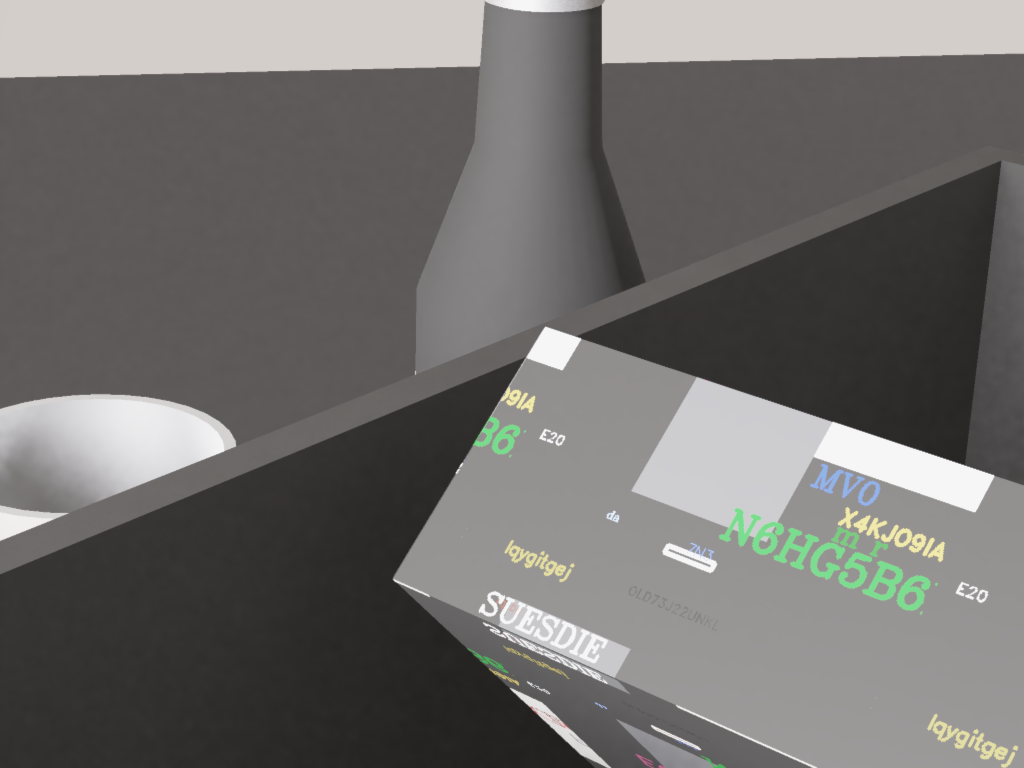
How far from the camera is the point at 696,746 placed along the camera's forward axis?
349 mm

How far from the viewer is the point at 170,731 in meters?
0.380

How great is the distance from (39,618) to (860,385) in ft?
0.835

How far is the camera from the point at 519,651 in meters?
0.359

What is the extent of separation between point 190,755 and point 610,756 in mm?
78

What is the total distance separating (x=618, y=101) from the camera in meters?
4.741

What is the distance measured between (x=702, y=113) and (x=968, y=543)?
14.452ft

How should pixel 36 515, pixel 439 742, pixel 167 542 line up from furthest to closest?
pixel 36 515 > pixel 439 742 > pixel 167 542

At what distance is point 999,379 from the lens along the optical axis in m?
0.585

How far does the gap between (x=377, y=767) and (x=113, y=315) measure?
10.152 feet

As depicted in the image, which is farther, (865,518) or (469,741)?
(469,741)

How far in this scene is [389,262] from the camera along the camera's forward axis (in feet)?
12.231

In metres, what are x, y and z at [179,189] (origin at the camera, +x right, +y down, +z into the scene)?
(-0.624, -0.365, 4.072)

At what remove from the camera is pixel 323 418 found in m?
0.399

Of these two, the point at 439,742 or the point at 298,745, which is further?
the point at 439,742

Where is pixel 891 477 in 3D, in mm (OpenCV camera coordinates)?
(58, 14, 331)

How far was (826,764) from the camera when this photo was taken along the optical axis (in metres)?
0.312

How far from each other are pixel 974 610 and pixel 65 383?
297.1 centimetres

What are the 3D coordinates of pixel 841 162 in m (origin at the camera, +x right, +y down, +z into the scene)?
(0.662, -0.445, 4.360)

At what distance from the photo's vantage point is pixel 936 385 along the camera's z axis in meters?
0.573

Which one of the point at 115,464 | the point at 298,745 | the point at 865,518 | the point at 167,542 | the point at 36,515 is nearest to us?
the point at 865,518

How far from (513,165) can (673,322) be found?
8.1 centimetres
